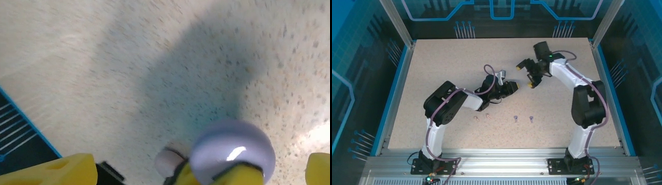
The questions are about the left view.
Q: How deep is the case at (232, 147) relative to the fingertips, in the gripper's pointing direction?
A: 1 in.
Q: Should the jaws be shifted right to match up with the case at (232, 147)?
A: Yes.
